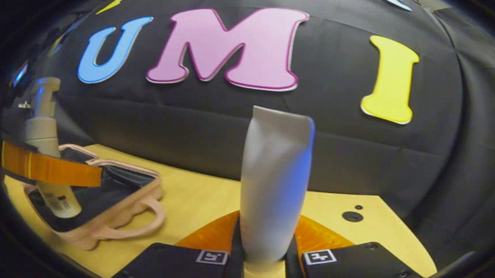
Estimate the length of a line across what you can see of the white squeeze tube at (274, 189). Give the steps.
Real span ≈ 2.9 cm
Opposite edges: (241, 186), (305, 193)
Span in pixels = √((305 − 241)² + (193 − 186)²) = 64 px
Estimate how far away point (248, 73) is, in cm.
33.2
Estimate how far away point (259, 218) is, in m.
0.075
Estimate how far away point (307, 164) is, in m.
0.069
